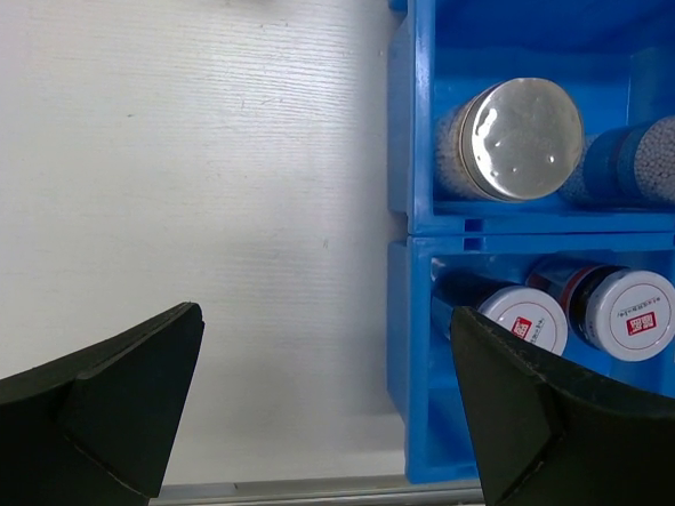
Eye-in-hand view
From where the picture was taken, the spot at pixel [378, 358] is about 375 mm away.
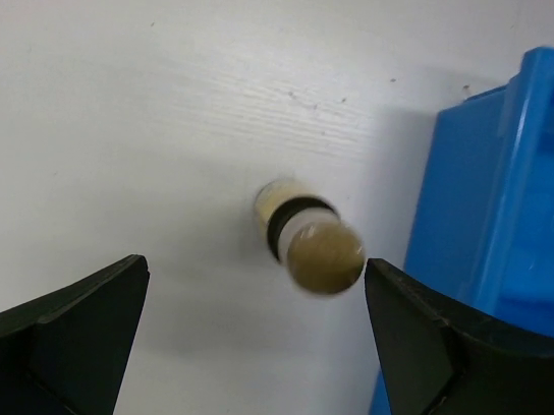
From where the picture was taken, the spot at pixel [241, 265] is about 290 mm away.
